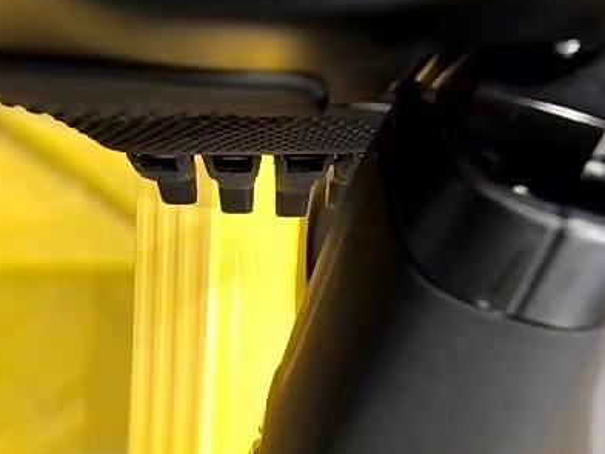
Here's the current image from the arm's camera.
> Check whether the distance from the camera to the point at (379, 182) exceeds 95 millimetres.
no
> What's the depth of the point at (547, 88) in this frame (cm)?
5.5 centimetres
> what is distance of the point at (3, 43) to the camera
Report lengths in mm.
52 millimetres
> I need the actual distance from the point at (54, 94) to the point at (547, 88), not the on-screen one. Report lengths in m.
0.060 metres
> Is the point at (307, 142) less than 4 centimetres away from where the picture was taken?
no
